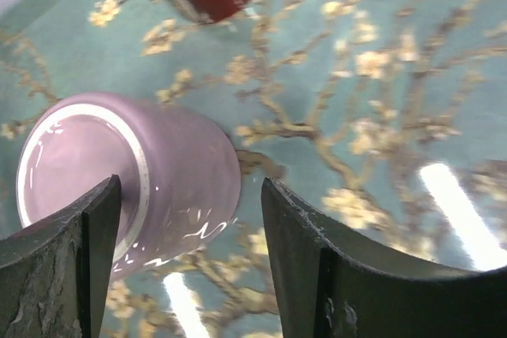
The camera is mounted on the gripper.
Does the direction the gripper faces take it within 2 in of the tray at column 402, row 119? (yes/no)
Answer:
no
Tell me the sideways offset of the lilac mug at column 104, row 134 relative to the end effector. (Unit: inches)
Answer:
left by 1.4
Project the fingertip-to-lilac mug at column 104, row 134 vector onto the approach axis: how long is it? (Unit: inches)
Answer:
0.7
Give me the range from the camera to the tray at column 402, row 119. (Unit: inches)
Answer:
7.4
